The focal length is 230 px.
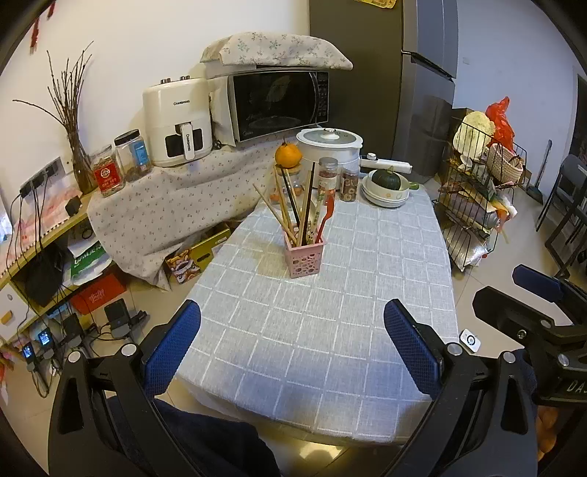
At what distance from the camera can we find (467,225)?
0.669 metres

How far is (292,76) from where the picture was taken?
0.670 meters

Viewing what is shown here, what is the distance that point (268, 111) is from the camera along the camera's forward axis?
70.4 cm

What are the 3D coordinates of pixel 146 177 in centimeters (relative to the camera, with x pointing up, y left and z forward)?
(20.1, 47.1, 59.5)

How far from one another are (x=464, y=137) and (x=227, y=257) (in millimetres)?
897

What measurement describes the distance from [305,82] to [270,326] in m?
0.830

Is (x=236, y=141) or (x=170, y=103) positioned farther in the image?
(x=236, y=141)

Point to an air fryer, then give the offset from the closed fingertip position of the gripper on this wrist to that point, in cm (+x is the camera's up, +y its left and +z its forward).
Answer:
(178, 123), offset (39.8, 35.8, 44.2)

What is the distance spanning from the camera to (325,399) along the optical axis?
1.009ft

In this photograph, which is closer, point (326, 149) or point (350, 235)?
point (350, 235)

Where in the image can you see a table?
(367, 330)

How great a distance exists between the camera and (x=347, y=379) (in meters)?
0.332

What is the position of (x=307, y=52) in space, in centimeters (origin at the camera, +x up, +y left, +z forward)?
(69.6, -5.3, 62.3)

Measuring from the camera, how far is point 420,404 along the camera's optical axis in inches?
10.69

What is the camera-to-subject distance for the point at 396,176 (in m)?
0.666

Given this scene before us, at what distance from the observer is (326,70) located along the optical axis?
74.6 centimetres

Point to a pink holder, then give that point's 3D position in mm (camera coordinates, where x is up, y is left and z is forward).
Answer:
(305,255), at (-32, -26, 464)

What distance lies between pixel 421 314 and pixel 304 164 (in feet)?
1.917

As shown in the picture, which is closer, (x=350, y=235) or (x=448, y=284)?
(x=448, y=284)

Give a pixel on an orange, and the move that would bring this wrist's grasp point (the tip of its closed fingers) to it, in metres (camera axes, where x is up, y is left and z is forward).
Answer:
(288, 155), offset (0.275, 0.013, 0.482)

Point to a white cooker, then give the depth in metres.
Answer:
(330, 145), 0.656 metres

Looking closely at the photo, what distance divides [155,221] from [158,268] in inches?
6.70

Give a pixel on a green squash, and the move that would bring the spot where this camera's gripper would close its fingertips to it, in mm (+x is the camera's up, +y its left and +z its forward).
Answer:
(386, 179), offset (229, -298, 532)
